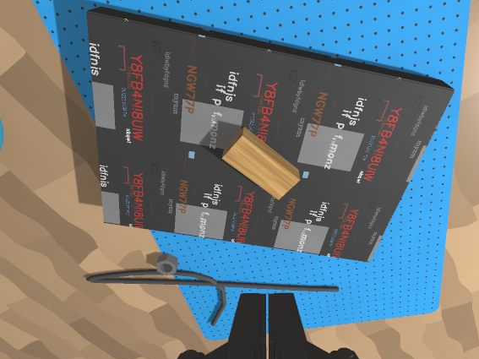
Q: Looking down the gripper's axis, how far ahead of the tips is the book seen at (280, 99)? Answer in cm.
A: 12.5
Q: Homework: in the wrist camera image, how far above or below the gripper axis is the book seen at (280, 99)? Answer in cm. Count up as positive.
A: +8.7
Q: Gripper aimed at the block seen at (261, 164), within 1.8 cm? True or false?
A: False.
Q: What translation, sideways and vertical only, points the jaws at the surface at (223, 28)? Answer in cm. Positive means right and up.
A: (-2.9, +13.4)
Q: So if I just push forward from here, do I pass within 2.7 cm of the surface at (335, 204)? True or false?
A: False.
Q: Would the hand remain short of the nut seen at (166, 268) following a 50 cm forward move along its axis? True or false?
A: False.
